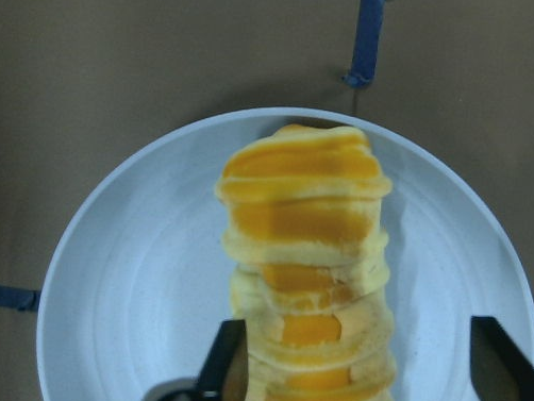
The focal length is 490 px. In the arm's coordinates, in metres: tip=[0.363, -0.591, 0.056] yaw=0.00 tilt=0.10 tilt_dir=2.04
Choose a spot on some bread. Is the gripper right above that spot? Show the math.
Bread: pixel (302, 223)
Going straight down, the gripper lands at: (355, 321)
Error right in the picture ≈ -0.018 m
Error up in the picture ≈ 0.035 m
Picture right, in the arm's axes = (cos(yaw), sin(yaw)) = (cos(0.00), sin(0.00)) = (1.000, 0.000)
Picture up, in the arm's axes = (-sin(yaw), cos(yaw)) = (0.000, 1.000)
Move = error right × picture right + error up × picture up = -0.018 × (1.000, 0.000) + 0.035 × (0.000, 1.000) = (-0.018, 0.035) m
Target = tip + move = (0.363, -0.591) + (-0.018, 0.035) = (0.345, -0.556) m
Distance to move = √((-0.018)² + 0.035²) = 0.039 m
Lined up (within 0.02 m)? 0.039 ≥ 0.02, so no
